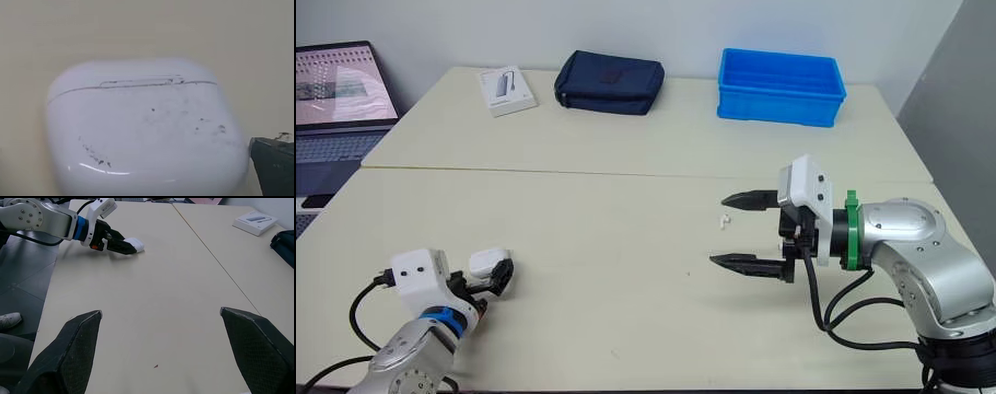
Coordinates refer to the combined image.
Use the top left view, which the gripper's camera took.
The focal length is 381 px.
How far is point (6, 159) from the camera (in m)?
0.104
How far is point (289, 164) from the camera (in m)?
0.081
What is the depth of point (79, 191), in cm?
8.6
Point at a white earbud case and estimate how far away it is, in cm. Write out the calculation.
Position in the image: (143, 136)
Edges: (50, 148), (236, 123)
Size in pixels = sqrt((236 - 50)^2 + (148 - 123)^2) = 188 px
Actual size: about 4.8 cm
Depth = focal length * actual size / size in pixels = 381 * 4.8 / 188 = 9.7 cm
